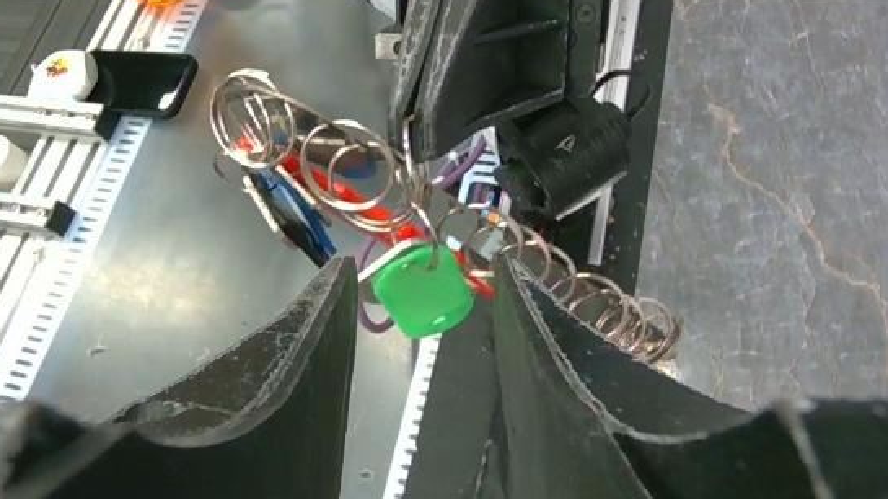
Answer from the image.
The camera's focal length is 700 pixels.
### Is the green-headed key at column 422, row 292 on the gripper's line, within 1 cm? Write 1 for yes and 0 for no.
0

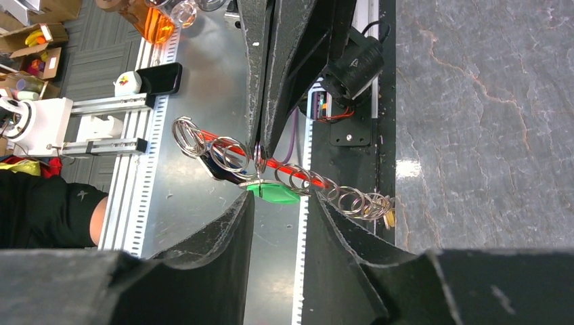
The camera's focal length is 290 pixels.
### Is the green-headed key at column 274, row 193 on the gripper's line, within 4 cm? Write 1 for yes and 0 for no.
1

